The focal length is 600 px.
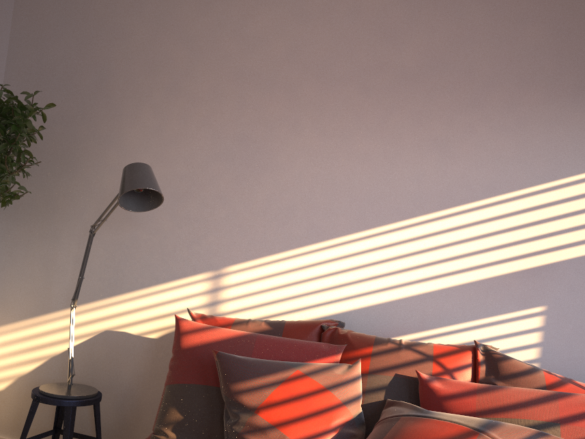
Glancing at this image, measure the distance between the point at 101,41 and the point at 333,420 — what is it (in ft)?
8.15

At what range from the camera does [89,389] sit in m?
3.01

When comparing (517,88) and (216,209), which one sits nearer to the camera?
(517,88)

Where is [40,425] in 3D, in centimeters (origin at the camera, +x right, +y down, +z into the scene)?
(-141, 115, 329)

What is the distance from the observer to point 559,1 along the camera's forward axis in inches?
111

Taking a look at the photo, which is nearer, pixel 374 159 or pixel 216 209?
pixel 374 159

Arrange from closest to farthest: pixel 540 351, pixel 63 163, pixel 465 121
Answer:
1. pixel 540 351
2. pixel 465 121
3. pixel 63 163

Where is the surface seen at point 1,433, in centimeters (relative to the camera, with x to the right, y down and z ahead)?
(-166, 122, 335)

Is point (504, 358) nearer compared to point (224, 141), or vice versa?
point (504, 358)

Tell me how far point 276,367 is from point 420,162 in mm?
1238

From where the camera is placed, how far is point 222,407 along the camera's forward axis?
2268mm

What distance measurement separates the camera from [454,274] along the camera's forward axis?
2.80 metres

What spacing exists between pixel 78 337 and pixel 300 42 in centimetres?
197

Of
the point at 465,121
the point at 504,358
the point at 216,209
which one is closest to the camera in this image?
the point at 504,358

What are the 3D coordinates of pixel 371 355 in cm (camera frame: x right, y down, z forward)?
(33, 57, 253)

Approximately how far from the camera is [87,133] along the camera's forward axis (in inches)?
134

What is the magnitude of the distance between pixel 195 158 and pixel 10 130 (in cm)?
89

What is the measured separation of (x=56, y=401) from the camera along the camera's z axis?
110 inches

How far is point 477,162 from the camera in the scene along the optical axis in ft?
9.29

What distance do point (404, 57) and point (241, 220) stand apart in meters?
1.13

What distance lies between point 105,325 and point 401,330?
5.21ft

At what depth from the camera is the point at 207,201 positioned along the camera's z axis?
3169 mm

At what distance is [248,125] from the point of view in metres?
3.16
